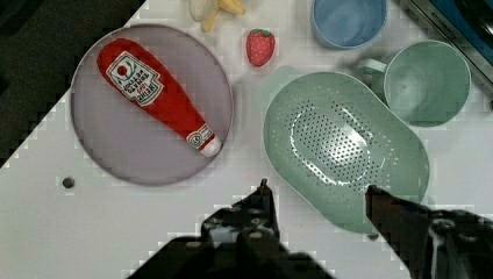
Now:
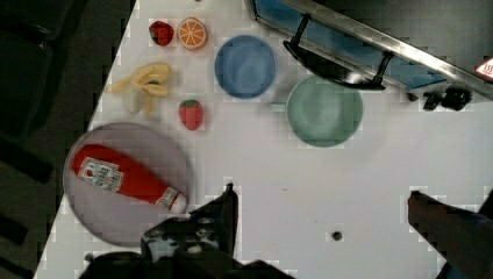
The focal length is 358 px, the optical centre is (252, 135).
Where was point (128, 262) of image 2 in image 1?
on the gripper
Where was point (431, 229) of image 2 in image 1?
on the gripper
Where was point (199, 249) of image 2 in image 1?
on the gripper
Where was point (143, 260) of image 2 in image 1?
on the gripper
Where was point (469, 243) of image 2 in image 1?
on the gripper
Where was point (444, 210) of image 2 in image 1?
on the gripper
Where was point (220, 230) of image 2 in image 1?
on the gripper
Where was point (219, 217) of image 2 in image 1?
on the gripper
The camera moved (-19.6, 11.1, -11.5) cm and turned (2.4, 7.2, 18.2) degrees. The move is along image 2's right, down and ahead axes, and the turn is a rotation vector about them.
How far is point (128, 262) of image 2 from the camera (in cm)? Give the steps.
Match in image 1: it moves with the camera, so can't triangulate
Estimated depth ≈ 9.4 cm
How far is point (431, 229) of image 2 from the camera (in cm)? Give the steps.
Match in image 1: it moves with the camera, so can't triangulate
Estimated depth ≈ 15.2 cm
